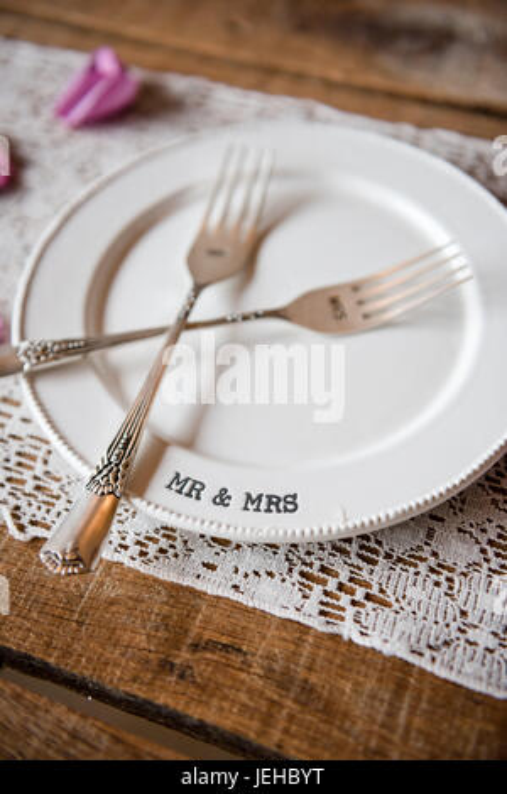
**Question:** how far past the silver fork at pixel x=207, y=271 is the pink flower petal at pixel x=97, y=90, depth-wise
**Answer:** about 7.7 centimetres

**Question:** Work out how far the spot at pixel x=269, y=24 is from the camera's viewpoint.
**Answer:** about 57.1 centimetres

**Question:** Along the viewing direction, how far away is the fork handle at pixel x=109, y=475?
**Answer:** about 38.2 centimetres

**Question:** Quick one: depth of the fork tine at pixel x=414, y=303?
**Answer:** about 43.2 centimetres

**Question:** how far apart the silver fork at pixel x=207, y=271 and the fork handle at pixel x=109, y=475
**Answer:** about 10.8 centimetres

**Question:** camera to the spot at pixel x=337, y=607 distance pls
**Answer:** about 38.5 centimetres

